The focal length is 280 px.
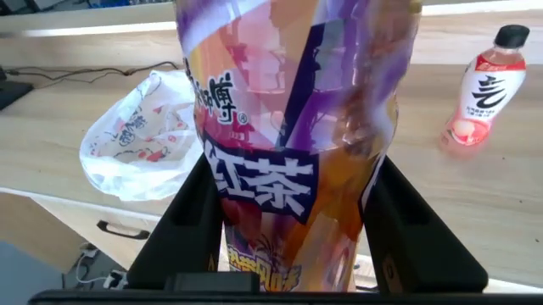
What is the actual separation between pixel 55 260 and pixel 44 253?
3.27 inches

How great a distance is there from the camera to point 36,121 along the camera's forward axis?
0.740 meters

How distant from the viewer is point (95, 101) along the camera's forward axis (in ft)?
2.479

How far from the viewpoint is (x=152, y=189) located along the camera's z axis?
421mm

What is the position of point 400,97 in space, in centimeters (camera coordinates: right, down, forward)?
(27.6, -11.7, 57.4)

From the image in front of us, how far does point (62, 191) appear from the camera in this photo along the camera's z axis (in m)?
0.548

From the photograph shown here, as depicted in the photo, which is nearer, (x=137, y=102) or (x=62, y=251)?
(x=137, y=102)

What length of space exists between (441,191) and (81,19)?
3.159 feet

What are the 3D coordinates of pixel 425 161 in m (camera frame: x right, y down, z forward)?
(0.261, 0.014, 0.458)

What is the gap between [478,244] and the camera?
360 millimetres

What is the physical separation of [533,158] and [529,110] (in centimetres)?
12.3

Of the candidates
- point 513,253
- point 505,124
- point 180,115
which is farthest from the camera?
point 180,115

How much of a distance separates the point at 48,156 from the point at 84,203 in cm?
21.3

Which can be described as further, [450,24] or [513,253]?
[450,24]

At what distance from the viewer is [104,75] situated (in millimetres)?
848

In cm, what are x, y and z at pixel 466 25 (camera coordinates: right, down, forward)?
(38.8, -25.0, 53.6)

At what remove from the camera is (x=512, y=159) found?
0.435m

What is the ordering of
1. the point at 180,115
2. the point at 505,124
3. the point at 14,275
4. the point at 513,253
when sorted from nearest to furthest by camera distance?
the point at 513,253 → the point at 505,124 → the point at 180,115 → the point at 14,275

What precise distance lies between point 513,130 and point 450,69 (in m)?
0.195

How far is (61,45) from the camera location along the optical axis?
2.903 feet

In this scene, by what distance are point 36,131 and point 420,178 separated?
88.4cm

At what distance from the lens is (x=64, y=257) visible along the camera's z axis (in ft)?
4.888

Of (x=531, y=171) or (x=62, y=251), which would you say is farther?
(x=62, y=251)
